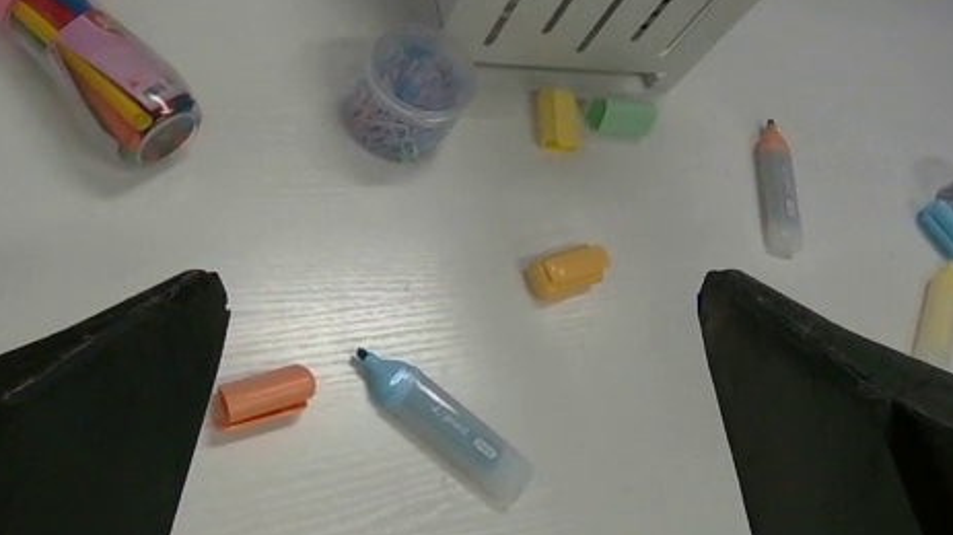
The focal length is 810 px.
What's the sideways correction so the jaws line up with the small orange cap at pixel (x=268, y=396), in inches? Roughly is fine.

4 in to the left, roughly.

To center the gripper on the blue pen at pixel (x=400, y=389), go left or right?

It's left for the blue pen at pixel (x=400, y=389).

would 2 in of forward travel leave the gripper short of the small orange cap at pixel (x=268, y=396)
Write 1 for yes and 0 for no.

1

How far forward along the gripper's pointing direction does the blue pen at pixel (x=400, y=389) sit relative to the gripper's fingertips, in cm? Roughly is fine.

9 cm in the pointing direction.

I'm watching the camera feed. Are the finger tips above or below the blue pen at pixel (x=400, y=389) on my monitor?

In the photo, the finger tips are above the blue pen at pixel (x=400, y=389).

